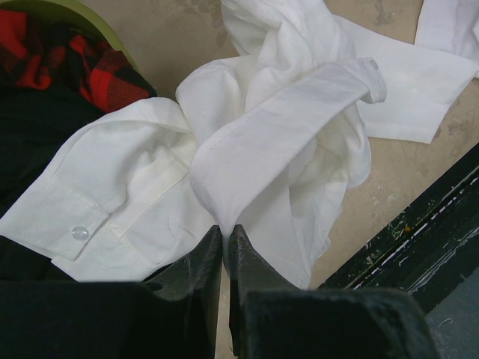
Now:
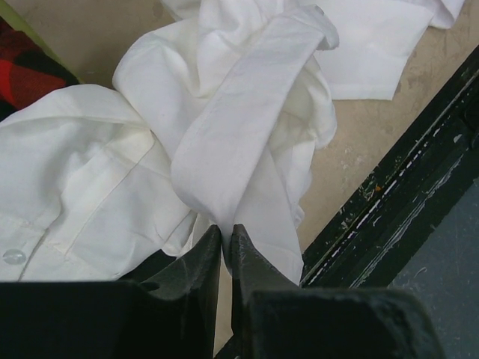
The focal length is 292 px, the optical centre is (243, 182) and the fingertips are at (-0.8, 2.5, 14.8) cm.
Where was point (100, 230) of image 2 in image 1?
[153, 222]
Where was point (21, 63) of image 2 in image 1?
[118, 75]
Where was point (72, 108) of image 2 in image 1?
[152, 115]
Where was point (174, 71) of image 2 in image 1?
[227, 91]
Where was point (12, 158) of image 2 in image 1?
[98, 150]
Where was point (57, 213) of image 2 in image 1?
[122, 201]
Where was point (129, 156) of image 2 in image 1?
[186, 162]
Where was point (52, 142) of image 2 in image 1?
[131, 141]
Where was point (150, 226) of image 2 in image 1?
[195, 224]
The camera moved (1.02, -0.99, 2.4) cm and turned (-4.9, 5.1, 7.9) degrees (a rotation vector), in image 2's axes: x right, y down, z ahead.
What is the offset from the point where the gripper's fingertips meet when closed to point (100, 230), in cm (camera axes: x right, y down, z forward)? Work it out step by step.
In image 1: (153, 222)
Lens distortion: small
Without the rotation = (153, 222) rotated by (4.9, -5.1, -7.9) degrees = (130, 212)
Disparity in x = 130 - 100 = 30 px
Pixels from centre = 130 - 243 = -113 px
Depth = (focal length * move right - pixels from centre * move ahead) / disparity = (292 * 1.02 - (-113) * 2.4) / 30 = (297.84 - (-271.2)) / 30 = 569.04 / 30 = 19.0 cm
Right of the camera = (x - centre x) * depth / focal length = (100 - 243) * 19.0 / 292 = -9.3 cm
Down from the camera = (y - centre y) * depth / focal length = (230 - 182) * 19.0 / 292 = 3.1 cm
From the fingertips = (right, down, depth) - fingertips = (-9.3, 3.1, 19.0) - (-0.8, 2.5, 14.8) = (-8.5, 0.6, 4.2) cm
Between the fingers? no
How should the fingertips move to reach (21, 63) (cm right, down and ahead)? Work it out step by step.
In image 1: (118, 75)
Lens distortion: small
Without the rotation = (118, 75) rotated by (4.9, -5.1, -7.9) degrees = (64, 62)
Disparity in x = 64 - 21 = 43 px
Pixels from centre = 64 - 243 = -179 px
Depth = (focal length * move right - pixels from centre * move ahead) / disparity = (292 * 1.02 - (-179) * 2.4) / 43 = (297.84 - (-429.6)) / 43 = 727.44 / 43 = 16.9 cm
Right of the camera: about -13.0 cm
Down from the camera: about -7.0 cm
From the fingertips = (right, down, depth) - fingertips = (-13.0, -7.0, 16.9) - (-0.8, 2.5, 14.8) = (-12.2, -9.5, 2.1) cm
Between the fingers? no
